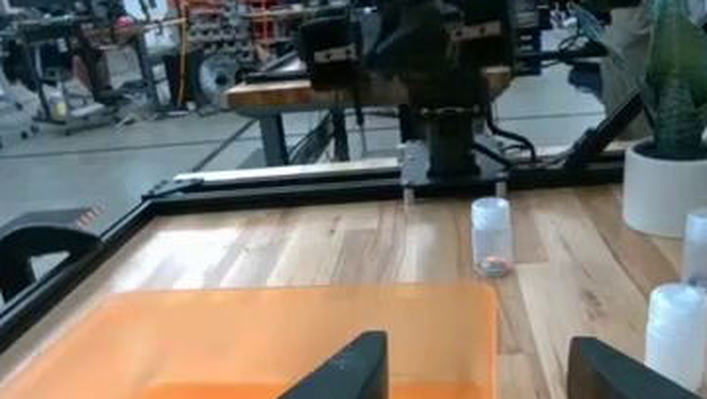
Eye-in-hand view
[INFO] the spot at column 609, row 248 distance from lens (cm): 55.7
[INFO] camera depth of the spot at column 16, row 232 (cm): 66.1
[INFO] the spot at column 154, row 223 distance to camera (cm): 78.6
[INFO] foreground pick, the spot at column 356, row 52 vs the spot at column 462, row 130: spot at column 356, row 52
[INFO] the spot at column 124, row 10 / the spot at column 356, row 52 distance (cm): 472.2
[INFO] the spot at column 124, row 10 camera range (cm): 486.1
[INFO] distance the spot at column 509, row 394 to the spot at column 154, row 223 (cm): 53.2
